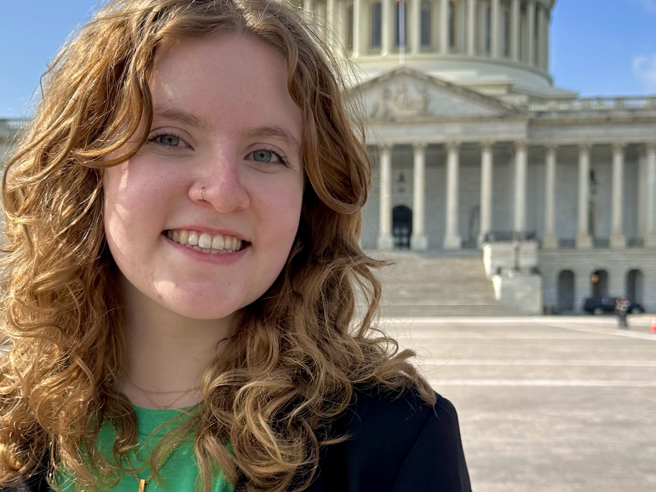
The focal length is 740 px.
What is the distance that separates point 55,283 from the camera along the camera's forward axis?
72.2 inches

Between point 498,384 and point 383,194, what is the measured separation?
37141 mm

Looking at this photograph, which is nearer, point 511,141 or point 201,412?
point 201,412

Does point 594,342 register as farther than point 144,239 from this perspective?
Yes

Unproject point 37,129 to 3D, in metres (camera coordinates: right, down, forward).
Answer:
(-0.78, -0.31, 1.98)

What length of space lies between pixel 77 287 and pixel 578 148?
2327 inches

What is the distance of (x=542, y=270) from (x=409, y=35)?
25.5 m

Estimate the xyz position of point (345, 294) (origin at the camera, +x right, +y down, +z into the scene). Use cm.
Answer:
(5, 13, 193)

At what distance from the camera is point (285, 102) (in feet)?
5.68

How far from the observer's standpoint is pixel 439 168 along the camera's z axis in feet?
200

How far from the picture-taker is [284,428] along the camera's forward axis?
5.39 feet

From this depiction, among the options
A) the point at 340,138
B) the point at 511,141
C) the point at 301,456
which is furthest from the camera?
the point at 511,141

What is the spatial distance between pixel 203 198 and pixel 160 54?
0.34 metres

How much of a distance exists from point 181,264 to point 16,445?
625 millimetres

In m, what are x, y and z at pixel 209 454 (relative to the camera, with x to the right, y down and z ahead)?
(-0.26, 0.46, 1.62)

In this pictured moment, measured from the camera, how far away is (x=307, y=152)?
1.77m

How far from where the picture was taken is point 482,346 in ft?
75.3

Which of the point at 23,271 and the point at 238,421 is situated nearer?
the point at 238,421

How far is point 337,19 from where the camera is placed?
224ft

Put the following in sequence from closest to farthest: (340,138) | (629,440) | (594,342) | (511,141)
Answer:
(340,138)
(629,440)
(594,342)
(511,141)

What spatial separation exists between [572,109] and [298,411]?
59020 mm

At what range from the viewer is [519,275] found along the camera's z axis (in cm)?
4588

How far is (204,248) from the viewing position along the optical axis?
1.65m
